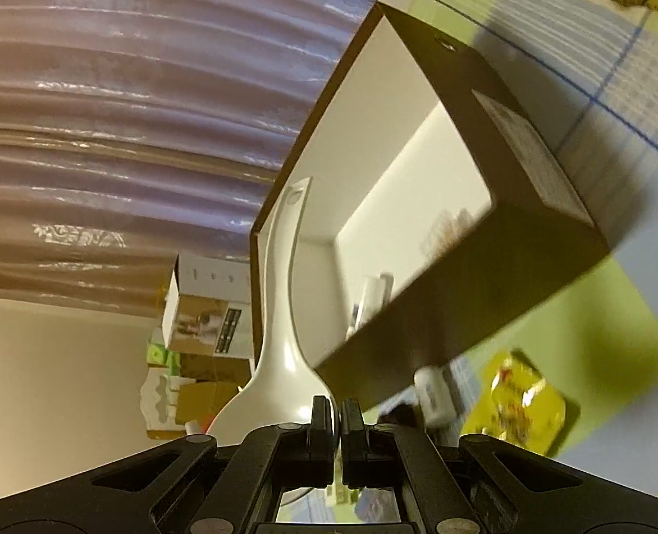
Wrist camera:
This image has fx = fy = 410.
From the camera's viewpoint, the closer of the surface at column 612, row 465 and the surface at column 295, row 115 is the surface at column 612, row 465.
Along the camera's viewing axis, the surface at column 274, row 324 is 16.6 centimeters out.
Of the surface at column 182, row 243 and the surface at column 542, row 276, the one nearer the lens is the surface at column 542, row 276.
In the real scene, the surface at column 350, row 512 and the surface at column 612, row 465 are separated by 33.6 centimeters, point to point.
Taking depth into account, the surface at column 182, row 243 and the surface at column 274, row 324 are 178.5 centimeters apart.
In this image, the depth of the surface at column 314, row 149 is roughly 44.2 centimeters.
